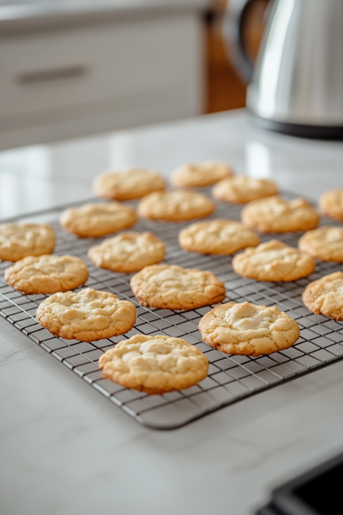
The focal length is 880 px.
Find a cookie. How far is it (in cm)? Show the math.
Position in the image: (154, 364)
Edges: (99, 362), (208, 365)
Size in the image = √((208 − 99)² + (365 − 362)²) = 109 px
True size ≈ 7.4 cm
Depth = focal length × true size ÷ size in the image = 880 × 7.4 ÷ 109 = 59.7 cm
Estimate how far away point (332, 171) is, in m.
0.892
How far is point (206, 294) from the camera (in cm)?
67.1
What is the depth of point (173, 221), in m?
0.800
